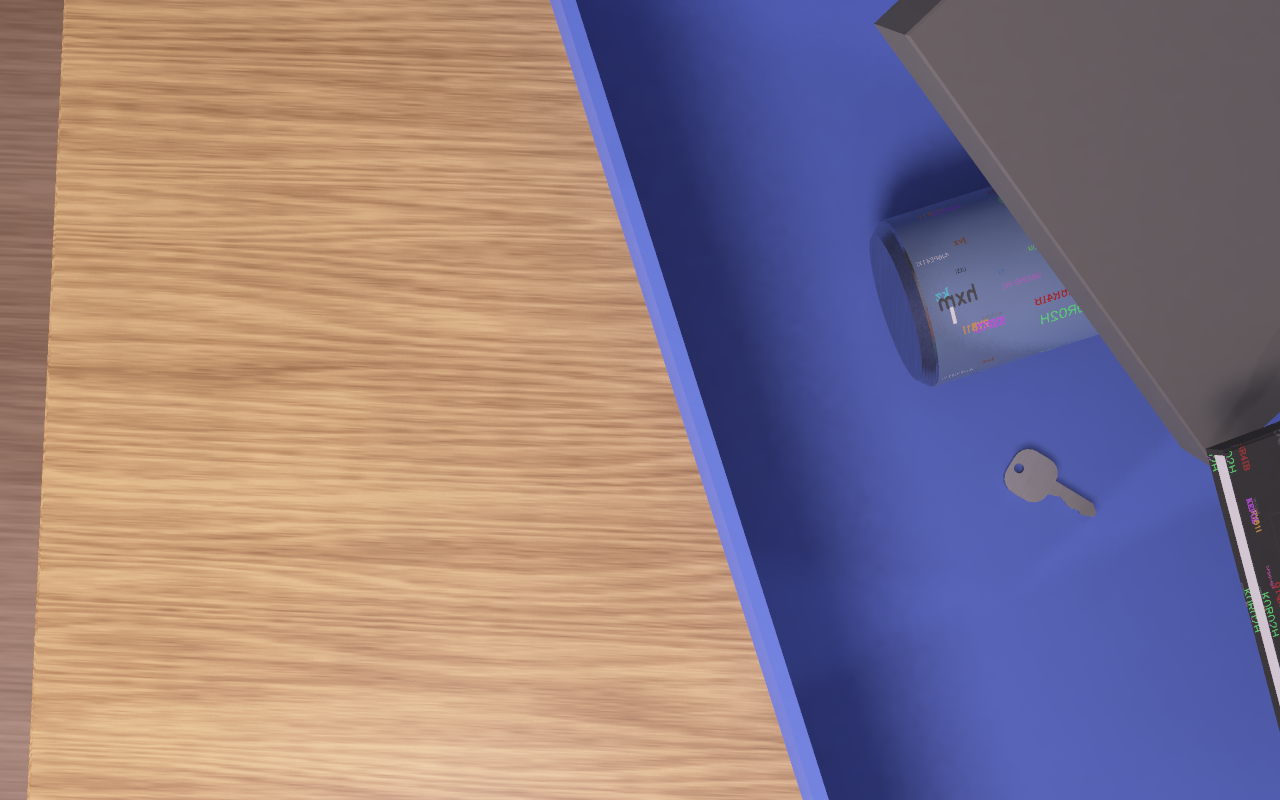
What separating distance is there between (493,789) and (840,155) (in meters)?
0.291

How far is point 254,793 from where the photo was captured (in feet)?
2.040

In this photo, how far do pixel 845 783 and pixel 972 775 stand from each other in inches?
2.00

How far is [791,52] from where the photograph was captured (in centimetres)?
62.4

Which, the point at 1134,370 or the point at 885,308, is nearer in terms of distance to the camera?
the point at 1134,370

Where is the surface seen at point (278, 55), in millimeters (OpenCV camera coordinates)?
(-146, -140, 627)

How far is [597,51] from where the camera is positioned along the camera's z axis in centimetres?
62.4

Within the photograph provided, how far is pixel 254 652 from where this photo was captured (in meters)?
0.623

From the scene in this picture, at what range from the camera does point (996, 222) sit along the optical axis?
1.844ft

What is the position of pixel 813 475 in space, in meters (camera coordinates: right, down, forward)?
(0.070, 0.030, 0.621)

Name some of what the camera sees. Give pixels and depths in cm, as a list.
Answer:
- key [1041, 481]: 61.8 cm

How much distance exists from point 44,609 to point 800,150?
0.356 m

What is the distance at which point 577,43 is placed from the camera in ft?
1.663

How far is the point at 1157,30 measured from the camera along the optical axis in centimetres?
49.1

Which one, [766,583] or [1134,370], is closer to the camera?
[1134,370]

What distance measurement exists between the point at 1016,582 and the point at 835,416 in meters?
0.098

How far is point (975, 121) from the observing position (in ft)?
1.584
